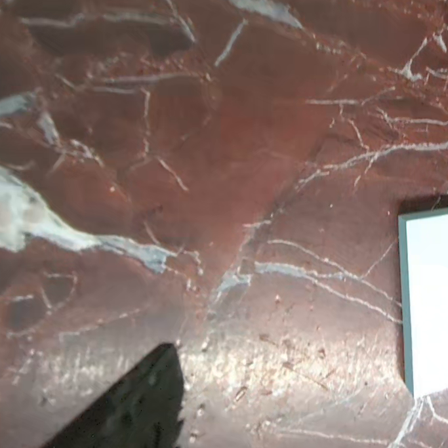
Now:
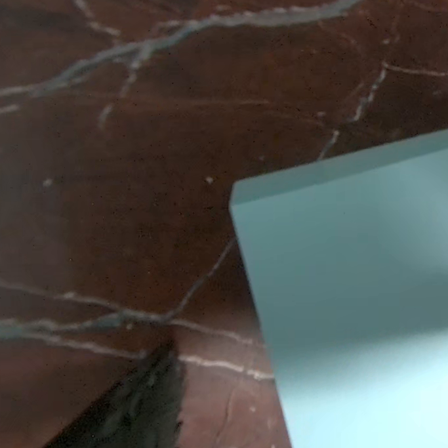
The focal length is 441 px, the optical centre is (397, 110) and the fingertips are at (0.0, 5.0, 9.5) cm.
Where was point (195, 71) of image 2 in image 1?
[391, 165]
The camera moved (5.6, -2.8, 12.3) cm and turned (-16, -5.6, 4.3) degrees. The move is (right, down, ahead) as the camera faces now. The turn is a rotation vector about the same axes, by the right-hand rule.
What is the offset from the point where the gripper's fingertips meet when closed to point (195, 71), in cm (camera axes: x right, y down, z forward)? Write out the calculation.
In image 1: (391, 165)
Lens distortion: small
Corrected for the turn = (391, 165) rotated by (16, 5.6, -4.3) degrees = (434, 40)
Disparity in x = 434 - 195 = 239 px
Pixels from centre = 434 - 397 = 37 px
Depth = (focal length * move right - pixels from centre * move ahead) / disparity = (441 * 5.6 - 37 * 12.3) / 239 = (2469.6 - 455.1) / 239 = 2014.5 / 239 = 8.4 cm
Right of the camera = (x - centre x) * depth / focal length = (195 - 397) * 8.4 / 441 = -3.8 cm
Down from the camera = (y - centre y) * depth / focal length = (71 - 110) * 8.4 / 441 = -0.7 cm
From the fingertips = (right, down, depth) - fingertips = (-3.8, -0.7, 8.4) - (0.0, 5.0, 9.5) = (-3.8, -5.7, -1.1) cm
If I closed now, would that point be between the fingertips? no
